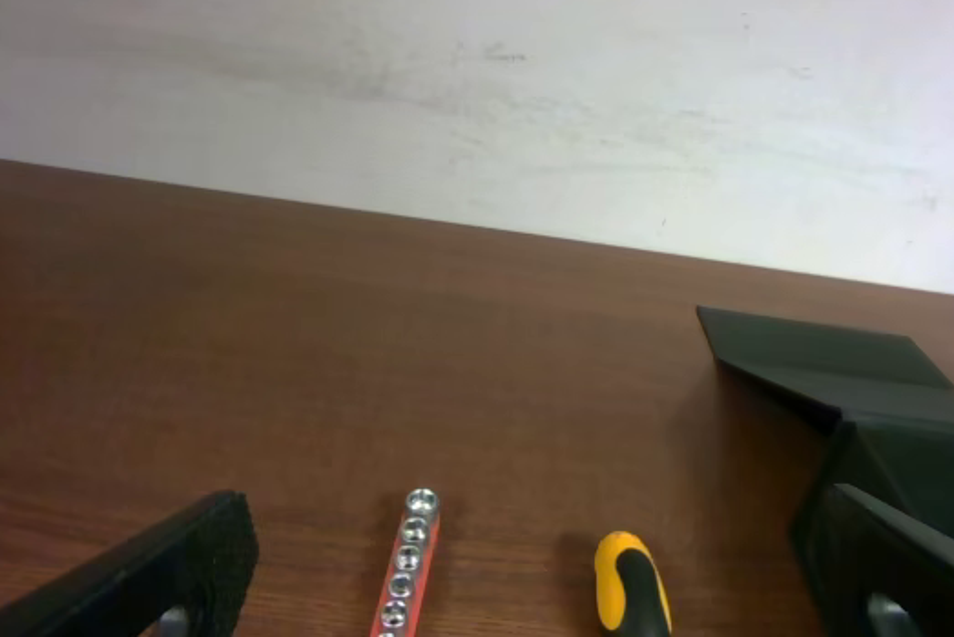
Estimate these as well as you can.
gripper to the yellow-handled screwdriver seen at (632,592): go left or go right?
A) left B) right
B) right
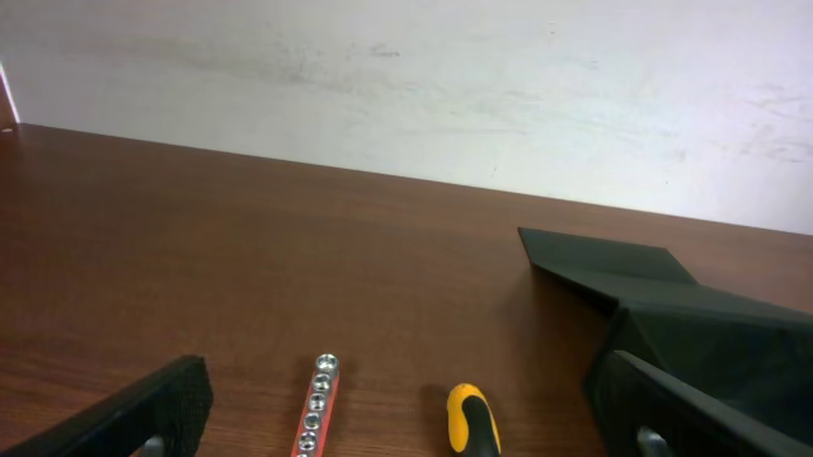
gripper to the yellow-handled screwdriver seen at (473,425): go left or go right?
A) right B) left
A) right
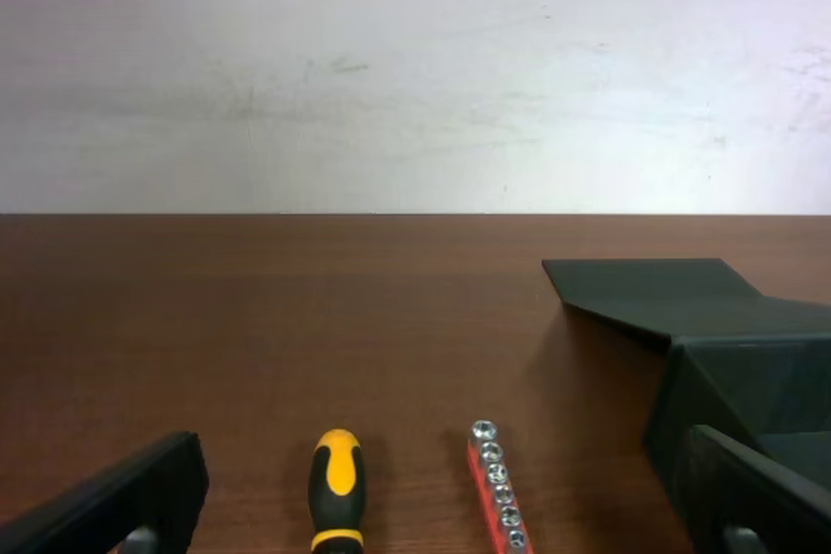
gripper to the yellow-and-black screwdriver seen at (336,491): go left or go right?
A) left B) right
A) left
